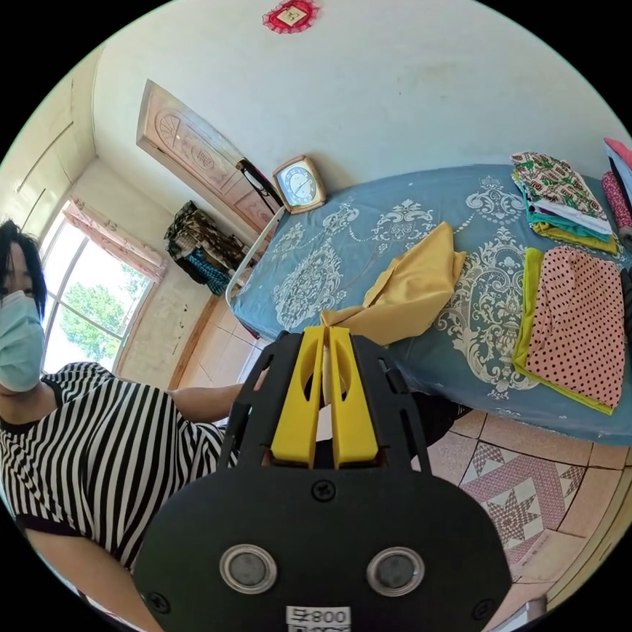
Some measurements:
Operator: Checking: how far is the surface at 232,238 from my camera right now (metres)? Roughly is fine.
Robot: 2.81
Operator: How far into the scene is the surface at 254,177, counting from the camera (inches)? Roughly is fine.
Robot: 63
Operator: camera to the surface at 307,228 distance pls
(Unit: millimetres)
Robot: 1376
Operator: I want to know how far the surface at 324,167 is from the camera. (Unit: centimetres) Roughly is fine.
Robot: 128
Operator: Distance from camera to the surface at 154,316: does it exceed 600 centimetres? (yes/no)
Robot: No
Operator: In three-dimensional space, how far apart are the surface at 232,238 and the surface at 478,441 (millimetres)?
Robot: 3454
